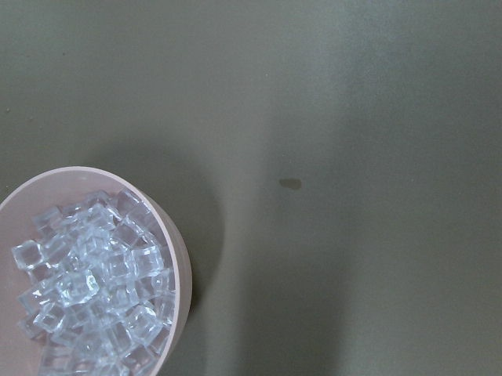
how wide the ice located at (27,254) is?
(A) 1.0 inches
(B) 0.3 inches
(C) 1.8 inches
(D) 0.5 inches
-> (A)
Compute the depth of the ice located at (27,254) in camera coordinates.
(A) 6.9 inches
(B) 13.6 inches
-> (B)
